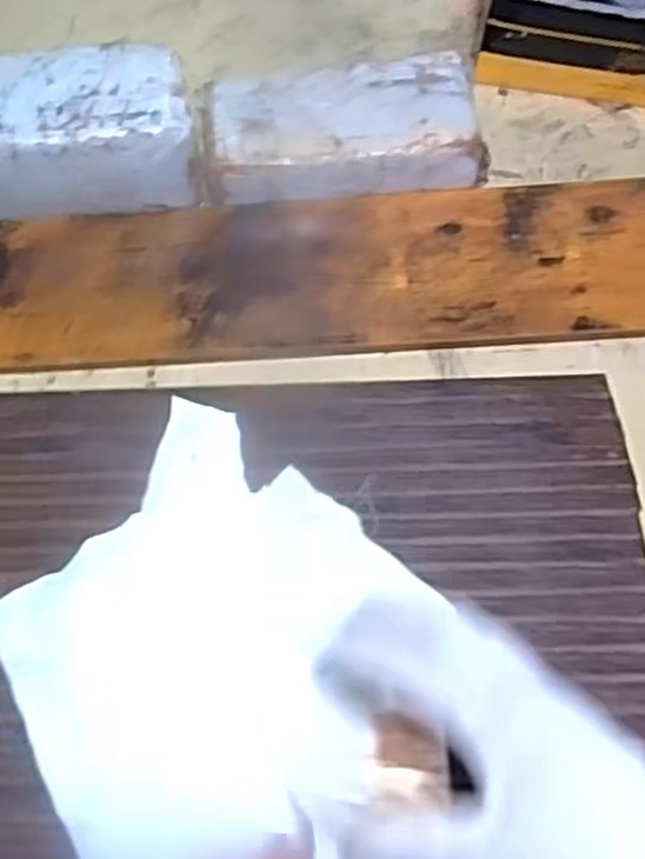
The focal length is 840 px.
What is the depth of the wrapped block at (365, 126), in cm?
66.6
